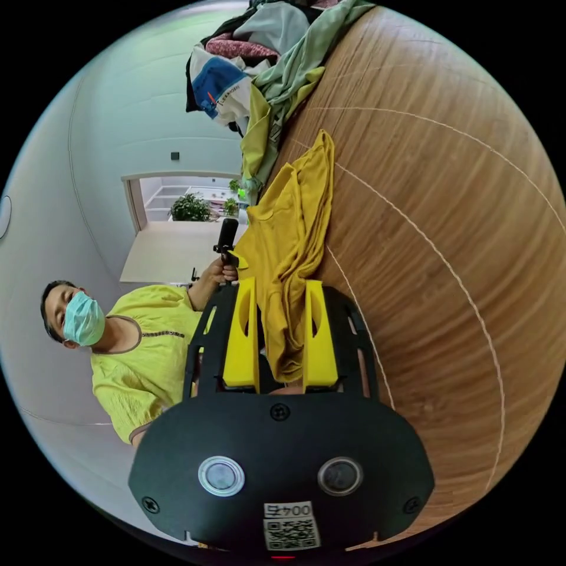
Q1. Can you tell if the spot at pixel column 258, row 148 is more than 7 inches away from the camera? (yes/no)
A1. Yes

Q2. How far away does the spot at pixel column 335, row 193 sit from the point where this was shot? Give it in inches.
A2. 5.7

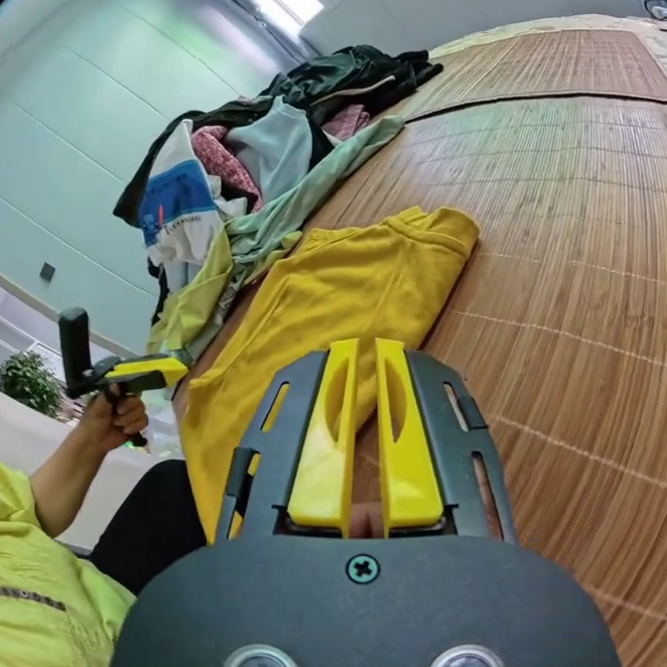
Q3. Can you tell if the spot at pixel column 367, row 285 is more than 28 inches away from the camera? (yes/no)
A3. No

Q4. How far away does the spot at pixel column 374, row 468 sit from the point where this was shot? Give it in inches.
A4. 8.8

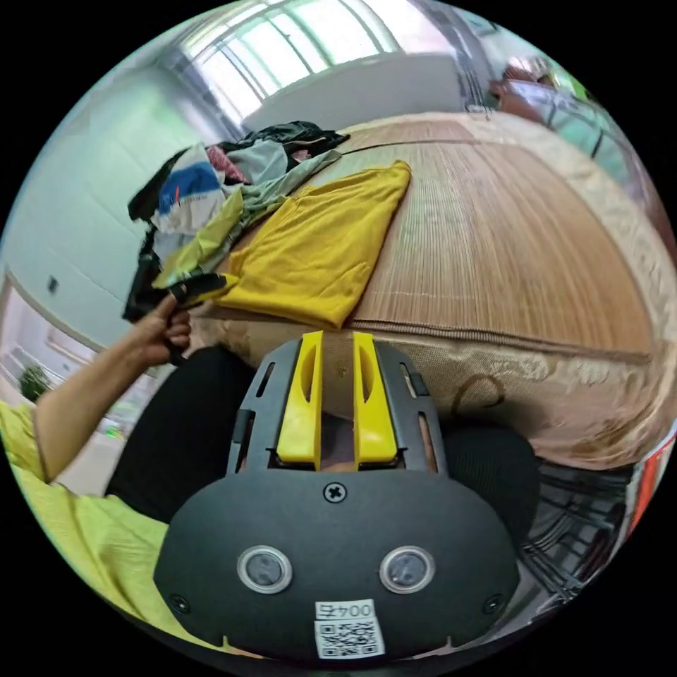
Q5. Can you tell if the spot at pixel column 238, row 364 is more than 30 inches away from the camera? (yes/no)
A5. No

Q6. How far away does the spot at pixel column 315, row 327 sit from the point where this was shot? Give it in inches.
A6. 10.1

